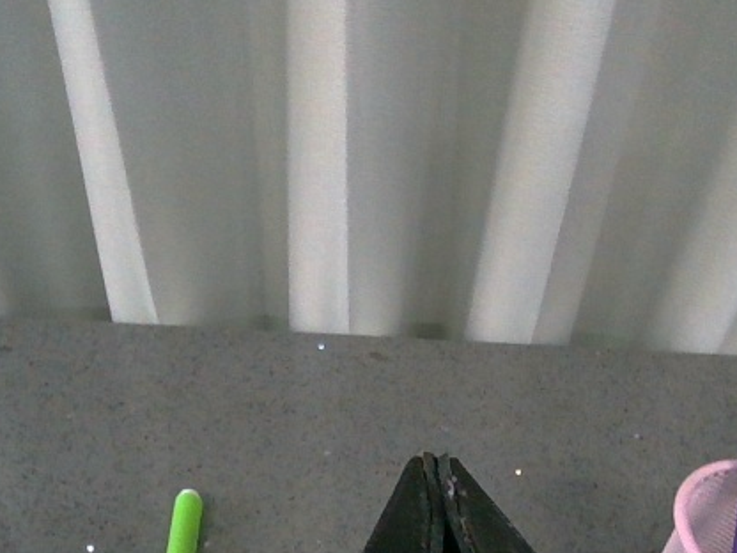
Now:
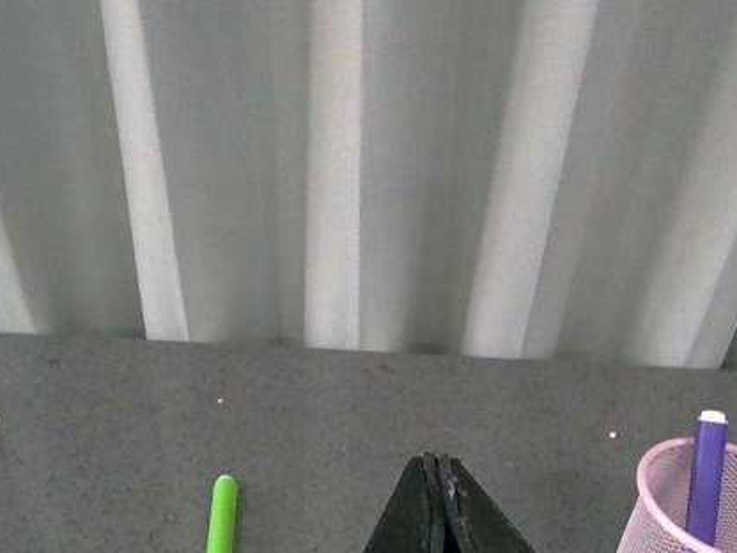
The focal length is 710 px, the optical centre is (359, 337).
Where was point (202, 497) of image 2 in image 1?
[162, 513]
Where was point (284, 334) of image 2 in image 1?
[268, 312]
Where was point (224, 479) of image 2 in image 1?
[186, 493]
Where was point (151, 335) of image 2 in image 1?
[116, 317]
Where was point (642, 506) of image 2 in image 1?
[677, 543]
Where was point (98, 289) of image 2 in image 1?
[58, 265]
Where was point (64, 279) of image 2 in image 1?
[18, 253]
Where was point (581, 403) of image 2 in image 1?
[600, 397]
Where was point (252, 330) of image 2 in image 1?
[231, 310]
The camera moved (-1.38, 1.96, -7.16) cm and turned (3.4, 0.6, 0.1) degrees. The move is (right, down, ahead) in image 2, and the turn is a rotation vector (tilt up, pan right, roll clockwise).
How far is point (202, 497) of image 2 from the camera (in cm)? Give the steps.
Match in image 1: (162, 513)
Lens distortion: small
With the camera's turn undone = (162, 513) rotated by (-3.4, -0.6, -0.1) degrees = (151, 559)
Parallax in y = 559 - 497 = 62 px
Pixels from centre = 559 - 337 = 222 px
Depth = (focal length * move down - pixels from centre * move ahead) / parallax = (710 * 1.96 - 222 * (-7.16)) / 62 = (1391.6 - (-1589.52)) / 62 = 2981.12 / 62 = 48.1 cm
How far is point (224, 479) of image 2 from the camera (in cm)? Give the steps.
Match in image 1: (186, 493)
Lens distortion: small
With the camera's turn undone = (186, 493) rotated by (-3.4, -0.6, -0.1) degrees = (176, 539)
Parallax in y = 539 - 479 = 60 px
Pixels from centre = 539 - 337 = 202 px
Depth = (focal length * move down - pixels from centre * move ahead) / parallax = (710 * 1.96 - 202 * (-7.16)) / 60 = (1391.6 - (-1446.32)) / 60 = 2837.92 / 60 = 47.3 cm
